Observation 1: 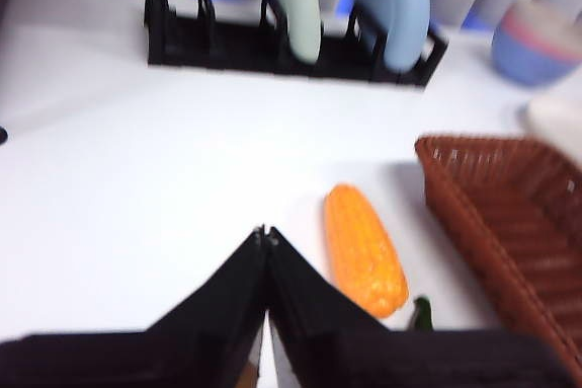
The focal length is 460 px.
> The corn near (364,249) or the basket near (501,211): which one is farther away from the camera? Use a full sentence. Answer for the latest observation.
Comparing the corn near (364,249) with the basket near (501,211), the object at greater depth is the basket.
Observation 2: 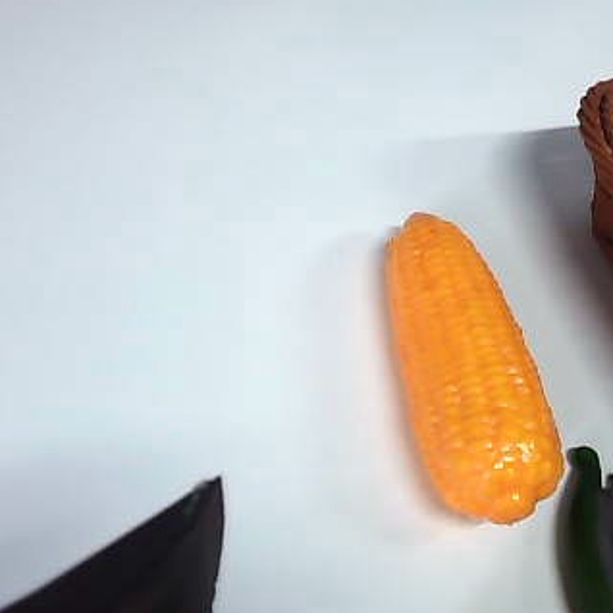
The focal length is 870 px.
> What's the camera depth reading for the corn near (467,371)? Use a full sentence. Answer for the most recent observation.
The distance between the lens and the corn near (467,371) is 0.318 m.
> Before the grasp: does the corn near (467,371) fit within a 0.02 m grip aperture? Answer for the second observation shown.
no
